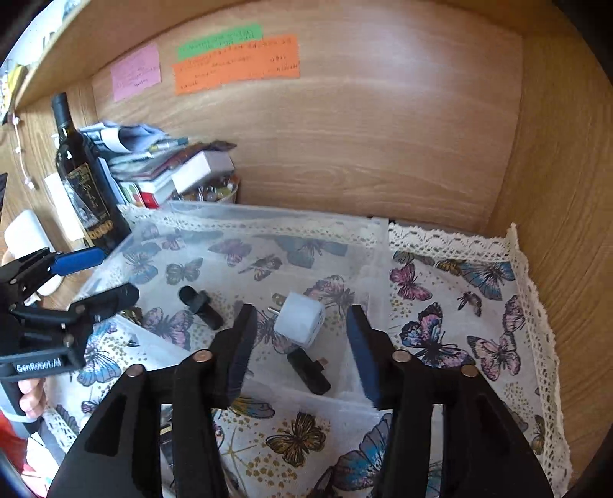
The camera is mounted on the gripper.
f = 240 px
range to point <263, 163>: 34.7 cm
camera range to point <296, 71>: 24.3 cm
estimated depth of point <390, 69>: 21.2 cm
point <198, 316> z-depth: 21.8 cm
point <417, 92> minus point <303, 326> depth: 4.8 cm
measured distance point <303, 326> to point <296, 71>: 30.2 cm
